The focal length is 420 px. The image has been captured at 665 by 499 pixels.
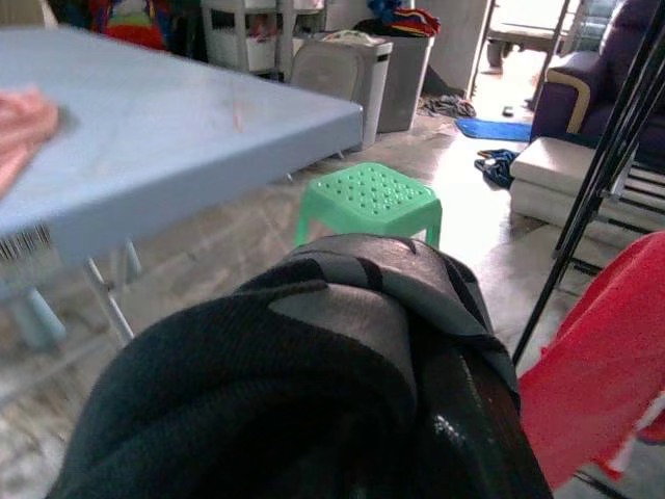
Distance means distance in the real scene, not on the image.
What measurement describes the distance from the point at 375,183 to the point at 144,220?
754 millimetres

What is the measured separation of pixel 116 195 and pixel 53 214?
38 millimetres

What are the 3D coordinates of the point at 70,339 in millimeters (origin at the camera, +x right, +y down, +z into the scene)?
(-653, 237, 1047)

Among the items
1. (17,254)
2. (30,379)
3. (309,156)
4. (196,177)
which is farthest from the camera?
(30,379)

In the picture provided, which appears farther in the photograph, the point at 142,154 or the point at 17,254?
the point at 142,154

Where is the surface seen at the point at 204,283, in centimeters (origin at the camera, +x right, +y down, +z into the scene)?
(-38.0, 11.5, 125.2)

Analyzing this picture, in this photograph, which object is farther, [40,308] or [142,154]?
[40,308]

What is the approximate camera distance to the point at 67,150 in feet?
1.03

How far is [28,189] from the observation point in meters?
0.26

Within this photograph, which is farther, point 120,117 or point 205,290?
point 205,290

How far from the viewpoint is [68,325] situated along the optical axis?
1079mm

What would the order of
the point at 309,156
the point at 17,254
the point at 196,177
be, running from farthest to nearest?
1. the point at 309,156
2. the point at 196,177
3. the point at 17,254

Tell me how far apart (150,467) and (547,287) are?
0.99 meters

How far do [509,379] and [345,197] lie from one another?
0.87 meters

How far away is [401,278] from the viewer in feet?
0.22

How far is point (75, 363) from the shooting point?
99.2cm

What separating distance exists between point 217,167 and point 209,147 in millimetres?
23

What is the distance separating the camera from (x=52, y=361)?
98.9cm

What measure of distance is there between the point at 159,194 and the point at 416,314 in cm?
26.6

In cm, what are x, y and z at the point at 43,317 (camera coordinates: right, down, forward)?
(-68.8, 17.4, 100.0)

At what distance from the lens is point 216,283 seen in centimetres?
125.7

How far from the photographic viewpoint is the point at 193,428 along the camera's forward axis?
67 mm

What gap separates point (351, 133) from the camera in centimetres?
46.1
